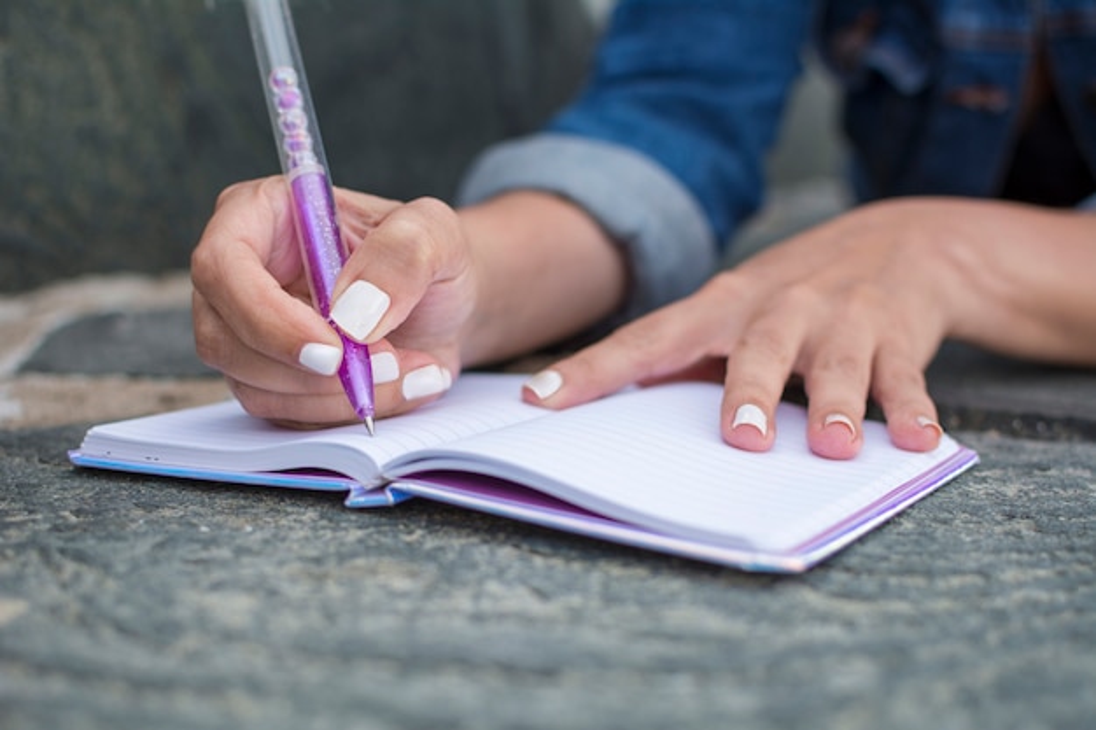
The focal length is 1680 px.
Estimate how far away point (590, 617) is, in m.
0.39
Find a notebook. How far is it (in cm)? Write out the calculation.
Pixel: (561, 471)
Opposite edges: (84, 436), (960, 471)
Apparent span = √((960 − 84)² + (471 − 436)²) = 877 px
Physical span ≈ 24.0 cm
Distance = focal length × physical span / apparent span = 1680 × 24.0 / 877 = 46.0 cm
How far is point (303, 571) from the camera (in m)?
0.42
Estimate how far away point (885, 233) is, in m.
0.63
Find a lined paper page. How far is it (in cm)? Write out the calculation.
Pixel: (690, 468)
Opposite edges: (401, 468), (921, 473)
Apparent span = √((921 − 401)² + (473 − 468)²) = 520 px
Physical span ≈ 14.0 cm
Distance = focal length × physical span / apparent span = 1680 × 14.0 / 520 = 45.2 cm
